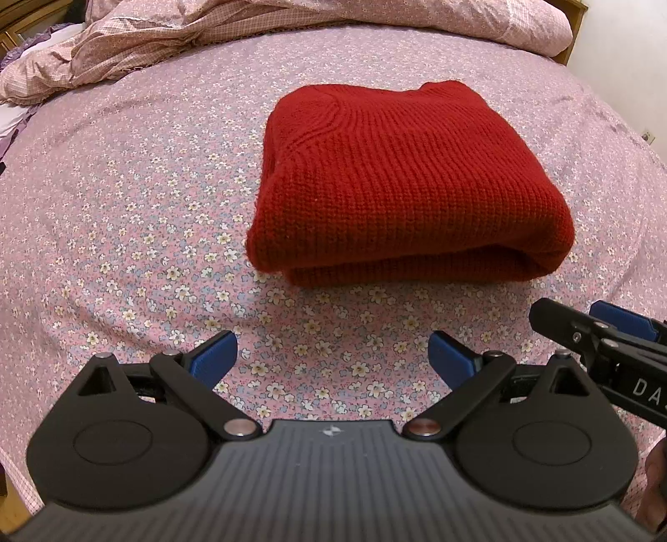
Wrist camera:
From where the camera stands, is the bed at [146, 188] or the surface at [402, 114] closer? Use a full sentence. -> Of the bed at [146, 188] and the surface at [402, 114], the lower depth value goes to the surface at [402, 114].
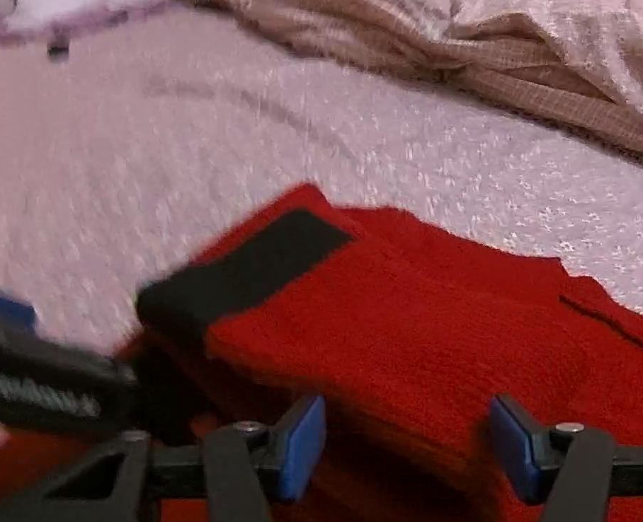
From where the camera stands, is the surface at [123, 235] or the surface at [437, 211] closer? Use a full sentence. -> Of the surface at [123, 235] and the surface at [437, 211], the lower depth value goes to the surface at [123, 235].
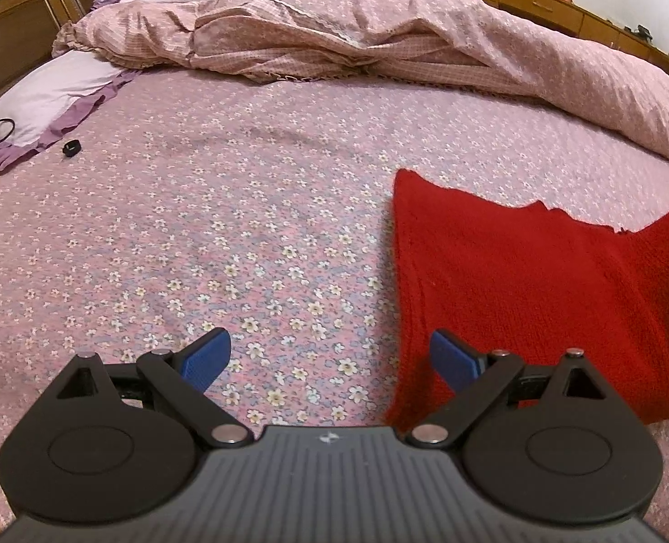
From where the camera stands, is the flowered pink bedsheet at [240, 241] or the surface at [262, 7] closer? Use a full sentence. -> Of the flowered pink bedsheet at [240, 241] and the surface at [262, 7], the lower depth value goes to the flowered pink bedsheet at [240, 241].
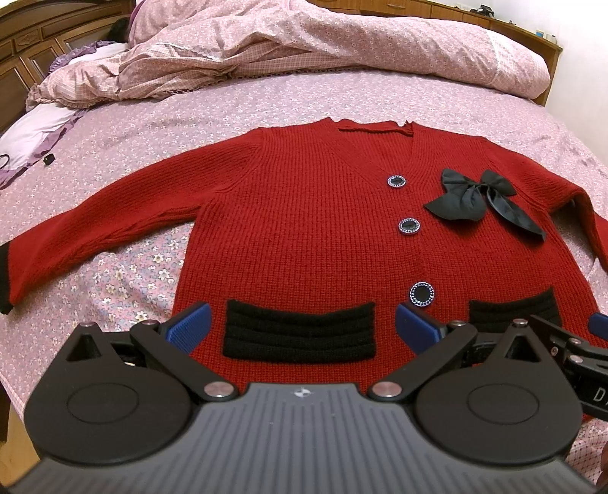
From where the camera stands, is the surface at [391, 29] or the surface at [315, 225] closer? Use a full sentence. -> Of the surface at [391, 29] and the surface at [315, 225], the lower depth value goes to the surface at [315, 225].
